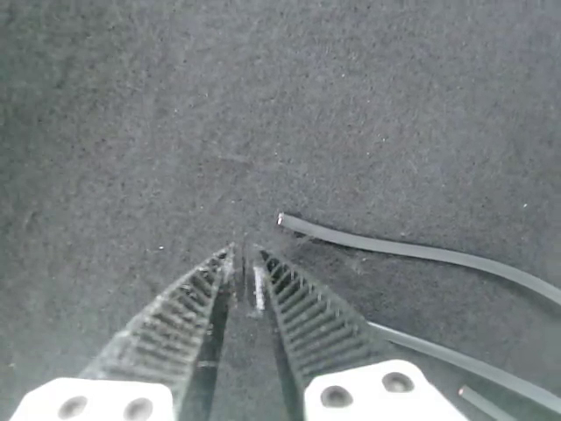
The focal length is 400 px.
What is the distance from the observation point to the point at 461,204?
151 mm

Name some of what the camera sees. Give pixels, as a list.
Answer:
- thin black cable (412, 250)

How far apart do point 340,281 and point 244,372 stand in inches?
1.98

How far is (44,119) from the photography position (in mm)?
143

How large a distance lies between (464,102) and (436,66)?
0.055 feet

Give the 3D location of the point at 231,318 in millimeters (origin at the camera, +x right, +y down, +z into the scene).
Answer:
(-16, 43, 150)

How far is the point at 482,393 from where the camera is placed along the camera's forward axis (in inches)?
6.16

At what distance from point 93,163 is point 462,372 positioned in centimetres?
16.1

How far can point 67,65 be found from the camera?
0.14m

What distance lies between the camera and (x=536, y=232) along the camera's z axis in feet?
0.50

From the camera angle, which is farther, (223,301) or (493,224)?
(493,224)

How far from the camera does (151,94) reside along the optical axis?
0.14m

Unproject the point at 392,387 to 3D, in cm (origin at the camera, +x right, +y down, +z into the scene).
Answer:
(2.3, 3.5, 7.7)

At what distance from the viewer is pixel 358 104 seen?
14.6 cm

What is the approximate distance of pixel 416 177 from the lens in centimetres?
14.9

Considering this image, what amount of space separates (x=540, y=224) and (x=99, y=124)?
168 mm

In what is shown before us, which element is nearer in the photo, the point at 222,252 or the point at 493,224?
the point at 222,252

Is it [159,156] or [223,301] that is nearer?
[223,301]
